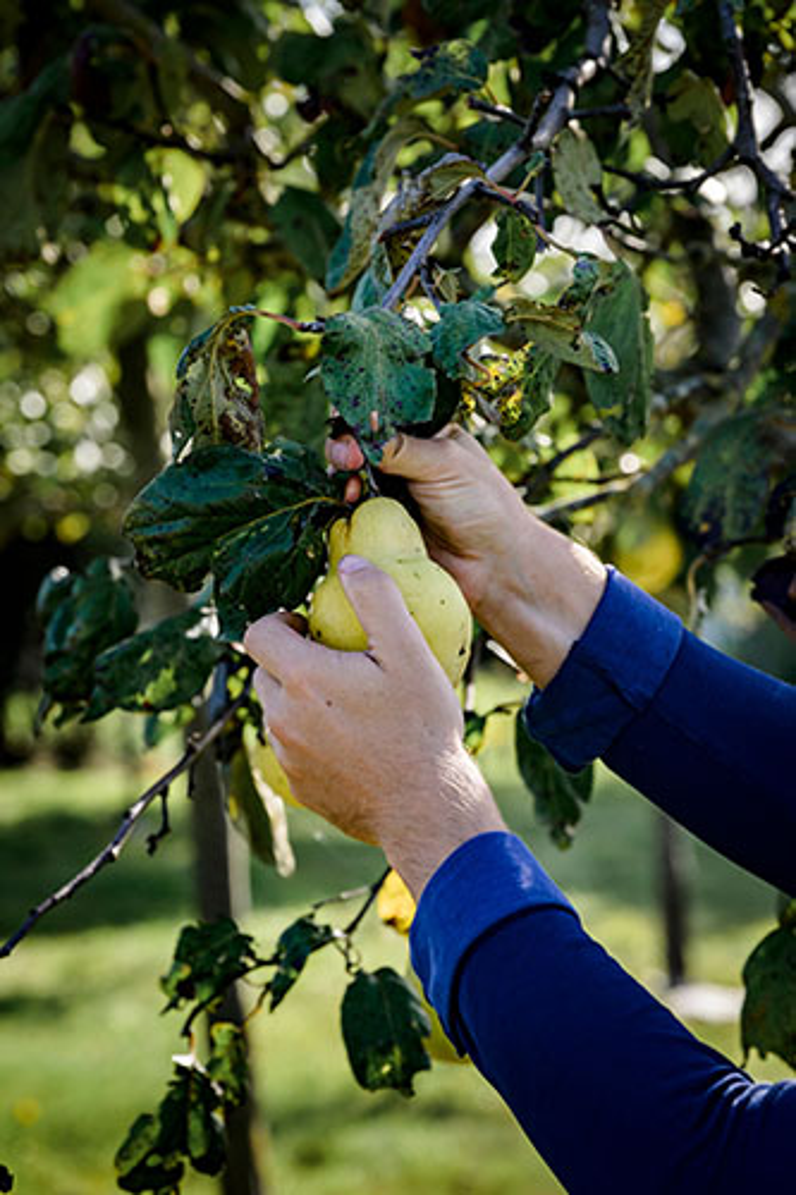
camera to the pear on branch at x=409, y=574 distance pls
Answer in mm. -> 810 mm.
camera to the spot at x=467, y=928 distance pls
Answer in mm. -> 766 mm.
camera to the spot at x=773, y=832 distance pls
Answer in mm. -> 960 mm.
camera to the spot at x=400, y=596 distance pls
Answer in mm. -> 795 mm.
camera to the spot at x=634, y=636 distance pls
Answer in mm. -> 978 mm.
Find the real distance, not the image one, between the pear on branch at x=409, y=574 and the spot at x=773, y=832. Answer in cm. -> 27.7 cm.
